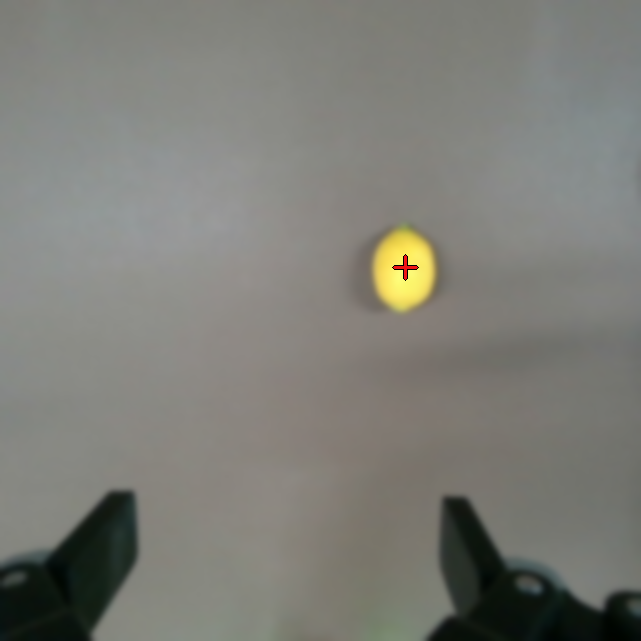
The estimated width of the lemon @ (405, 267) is 7.7 centimetres.
